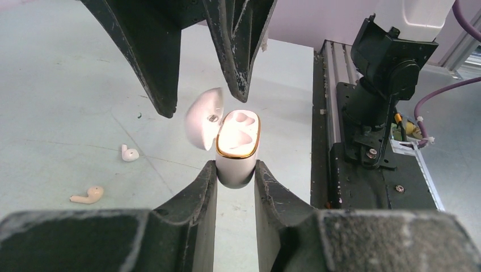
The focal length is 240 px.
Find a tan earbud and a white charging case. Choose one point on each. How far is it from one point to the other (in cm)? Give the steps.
Tan earbud: at (91, 197), depth ≈ 24.8 cm
White charging case: at (237, 164), depth ≈ 12.3 cm
Difference across the image ≈ 16.0 cm
Depth difference = 24.8 − 12.3 = 12.5 cm
Straight-line distance = √(difference across the image² + depth difference²) = √(16.0² + 12.5²) = 20.3 cm
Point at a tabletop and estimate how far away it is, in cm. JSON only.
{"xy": [68, 85], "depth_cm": 38.3}
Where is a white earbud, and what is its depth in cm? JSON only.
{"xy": [130, 153], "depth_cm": 29.7}
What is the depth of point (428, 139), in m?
0.368
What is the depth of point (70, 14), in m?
0.568
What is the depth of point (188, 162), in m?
0.304
